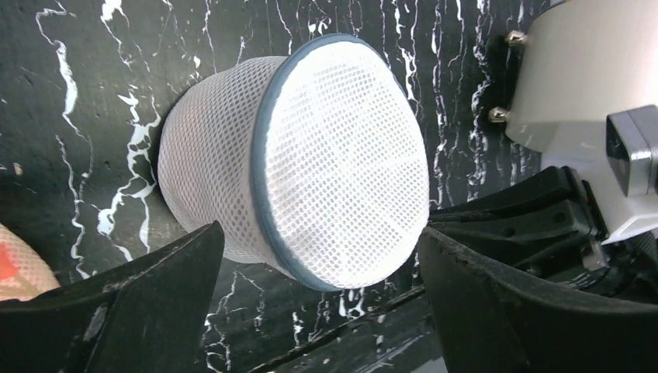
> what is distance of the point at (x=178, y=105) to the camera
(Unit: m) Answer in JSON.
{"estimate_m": 0.258}
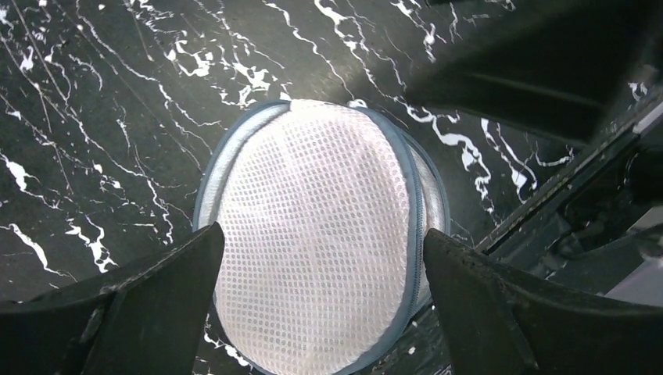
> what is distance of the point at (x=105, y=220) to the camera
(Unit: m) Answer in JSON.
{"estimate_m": 0.311}
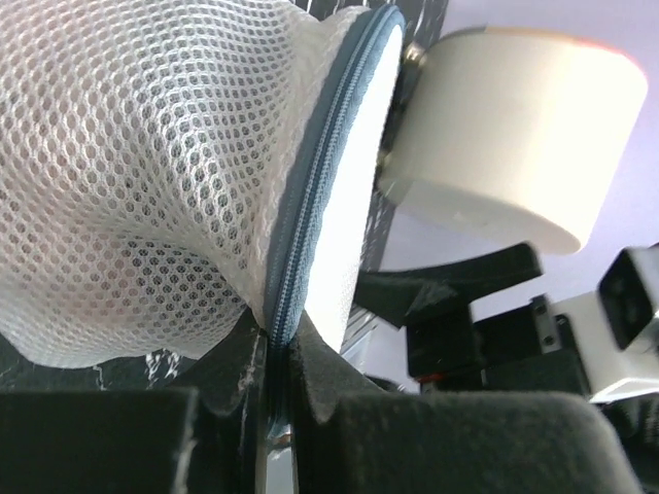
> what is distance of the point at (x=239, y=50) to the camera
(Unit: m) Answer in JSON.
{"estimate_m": 0.127}
